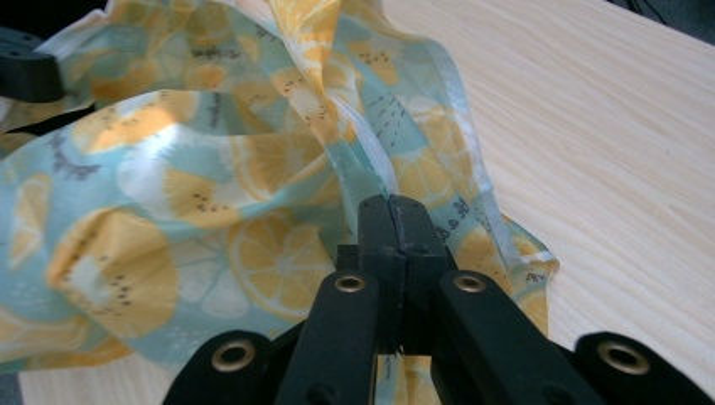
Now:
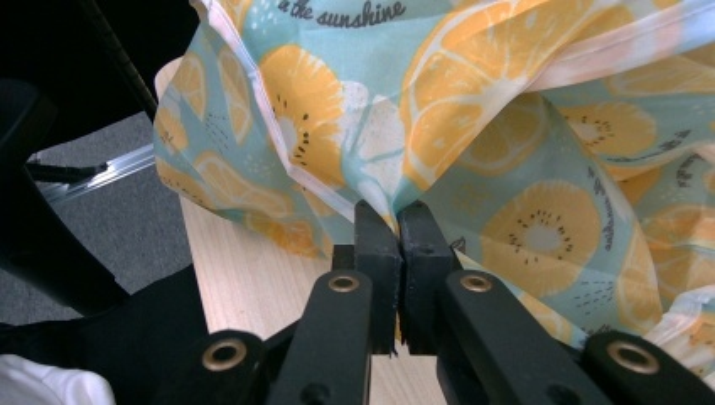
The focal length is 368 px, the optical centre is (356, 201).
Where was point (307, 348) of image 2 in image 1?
on the gripper
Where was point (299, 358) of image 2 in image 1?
on the gripper
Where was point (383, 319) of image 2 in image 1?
on the gripper
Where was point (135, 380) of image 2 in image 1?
out of view
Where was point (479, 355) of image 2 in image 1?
on the gripper
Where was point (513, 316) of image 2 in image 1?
on the gripper
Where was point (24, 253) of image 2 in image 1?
out of view
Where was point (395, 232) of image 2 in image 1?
on the gripper
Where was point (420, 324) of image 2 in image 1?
on the gripper
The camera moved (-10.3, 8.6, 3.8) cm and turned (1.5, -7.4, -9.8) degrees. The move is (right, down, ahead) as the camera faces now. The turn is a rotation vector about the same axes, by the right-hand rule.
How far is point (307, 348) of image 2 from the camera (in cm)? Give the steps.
In image 1: it moves with the camera, so can't triangulate
Estimated depth ≈ 5.4 cm
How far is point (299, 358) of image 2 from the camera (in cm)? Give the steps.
In image 1: it moves with the camera, so can't triangulate
Estimated depth ≈ 5.2 cm
